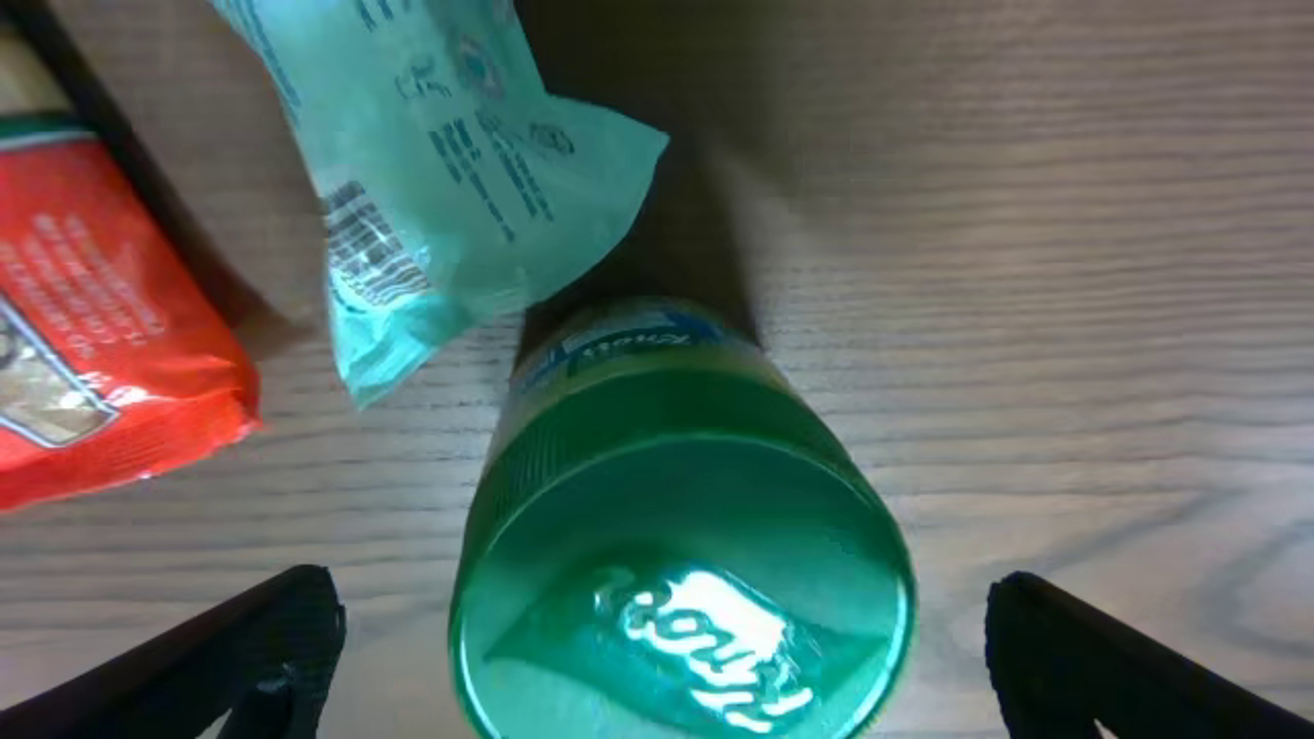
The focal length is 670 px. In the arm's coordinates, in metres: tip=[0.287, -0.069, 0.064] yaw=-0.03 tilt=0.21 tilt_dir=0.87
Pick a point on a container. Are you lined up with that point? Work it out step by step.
Container: at (686, 598)
Going straight down, the gripper lands at: (654, 606)
Offset right in the picture ≈ 0.003 m
Offset up in the picture ≈ 0.005 m
Picture right, in the arm's axes = (cos(yaw), sin(yaw)) = (cos(-0.03), sin(-0.03)) = (1.000, -0.030)
Picture up, in the arm's axes = (-sin(yaw), cos(yaw)) = (0.030, 1.000)
Move = offset right · picture right + offset up · picture up = 0.003 · (1.000, -0.030) + 0.005 · (0.030, 1.000) = (0.003, 0.005) m
Goal = tip + move = (0.287, -0.069) + (0.003, 0.005) = (0.290, -0.064) m
Distance to move = √(0.003² + 0.005²) = 0.006 m
Lined up (within 0.02 m)? 0.006 < 0.02, so yes
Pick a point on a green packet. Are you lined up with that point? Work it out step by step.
Green packet: at (481, 177)
Going straight down, the gripper lands at: (654, 606)
Offset right in the picture ≈ -0.025 m
Offset up in the picture ≈ 0.058 m
Picture right, in the arm's axes = (cos(yaw), sin(yaw)) = (cos(-0.03), sin(-0.03)) = (1.000, -0.030)
Picture up, in the arm's axes = (-sin(yaw), cos(yaw)) = (0.030, 1.000)
Move = offset right · picture right + offset up · picture up = -0.025 · (1.000, -0.030) + 0.058 · (0.030, 1.000) = (-0.023, 0.059) m
Goal = tip + move = (0.287, -0.069) + (-0.023, 0.059) = (0.264, -0.010) m
Distance to move = √((-0.023)² + 0.059²) = 0.063 m
Lined up (within 0.02 m)? 0.063 ≥ 0.02, so no
